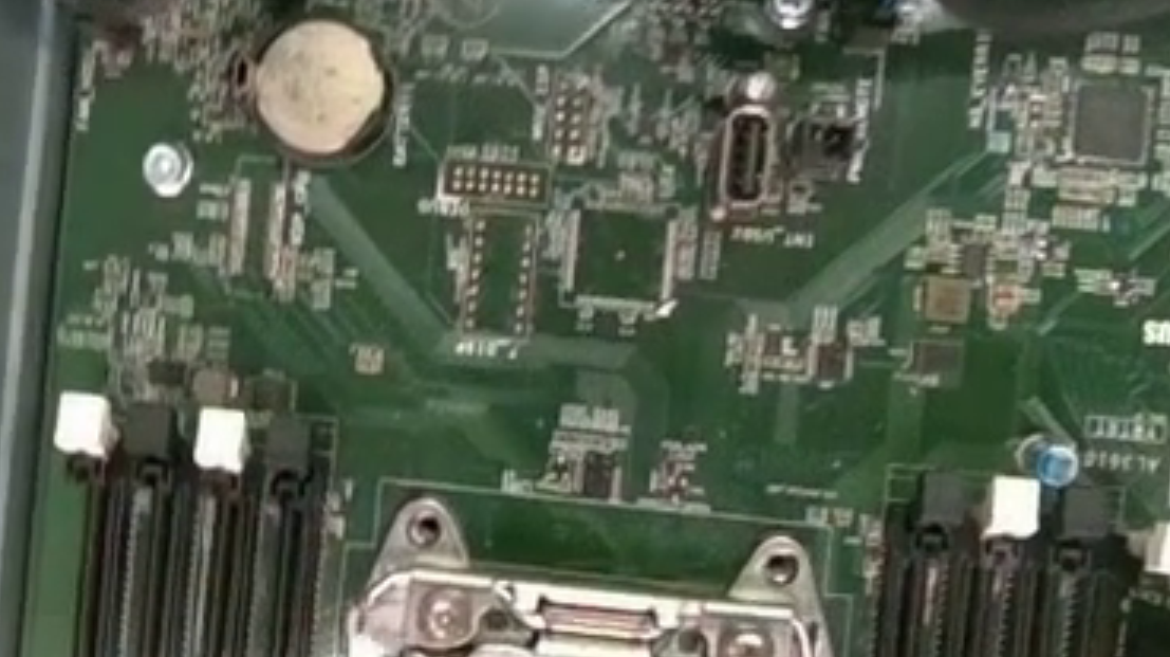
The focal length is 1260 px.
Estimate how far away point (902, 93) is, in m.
0.196
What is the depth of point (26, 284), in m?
0.193
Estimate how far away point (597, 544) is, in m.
0.198
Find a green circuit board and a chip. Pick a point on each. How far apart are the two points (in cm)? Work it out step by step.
Green circuit board: at (1136, 249), depth ≈ 19.6 cm
Chip: at (1108, 109), depth ≈ 19.5 cm
Difference across the image ≈ 2.2 cm
Depth difference = 19.6 − 19.5 = 0.1 cm
Straight-line distance = √(difference across the image² + depth difference²) = √(2.2² + 0.1²) = 2.2 cm
